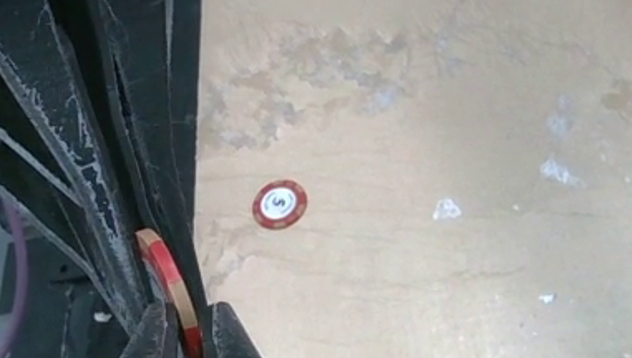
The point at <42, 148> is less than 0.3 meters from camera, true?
yes
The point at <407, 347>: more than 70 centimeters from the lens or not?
no
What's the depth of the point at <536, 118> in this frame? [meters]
It's about 0.507 meters away.
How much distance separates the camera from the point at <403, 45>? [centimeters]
Around 57.5 centimeters.
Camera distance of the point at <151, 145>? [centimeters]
Depth: 16.0 centimeters.
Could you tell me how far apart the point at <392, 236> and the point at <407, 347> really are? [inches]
Roughly 3.1 inches in a straight line.
